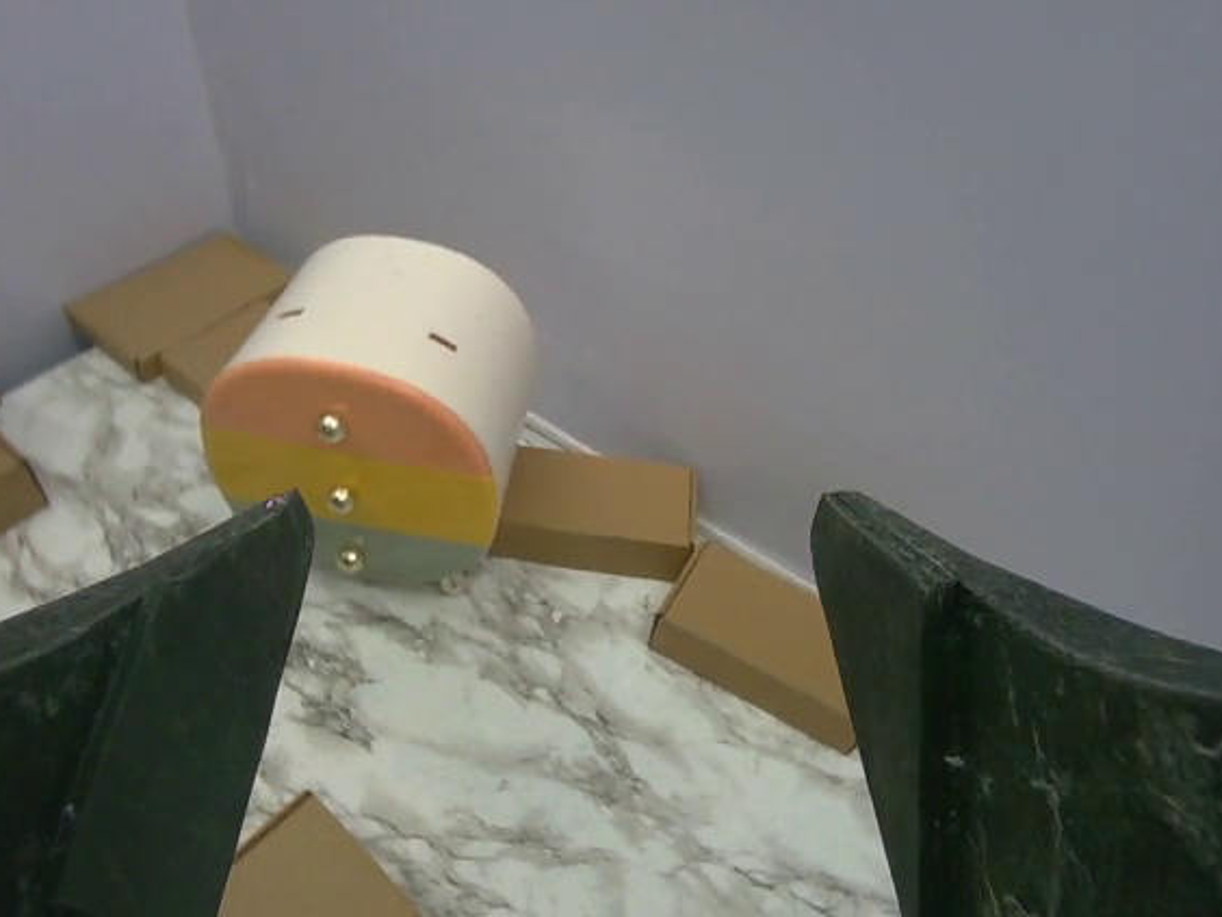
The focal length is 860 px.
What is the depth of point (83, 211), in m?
0.887
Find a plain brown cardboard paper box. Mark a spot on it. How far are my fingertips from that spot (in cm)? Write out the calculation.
Where the fingertips would meet: at (560, 505), depth ≈ 14.9 cm
Plain brown cardboard paper box: at (178, 298), depth ≈ 94.0 cm
Forward = object depth - fingertip depth = 94.0 - 14.9 = 79.1 cm
Right of the fingertips ≈ -46.0 cm
Down from the fingertips ≈ -13.2 cm
Distance = √(forward² + right² + down²) = √(79.1² + (-46.0)² + (-13.2)²) = 92.5 cm
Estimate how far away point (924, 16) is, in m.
0.500
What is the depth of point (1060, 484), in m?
0.607
